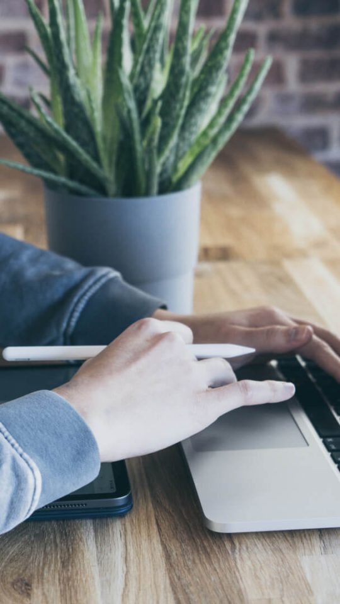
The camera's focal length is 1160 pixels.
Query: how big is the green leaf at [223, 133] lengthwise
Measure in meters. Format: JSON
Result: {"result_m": 0.151}
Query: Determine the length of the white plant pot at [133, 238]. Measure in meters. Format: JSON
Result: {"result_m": 0.147}
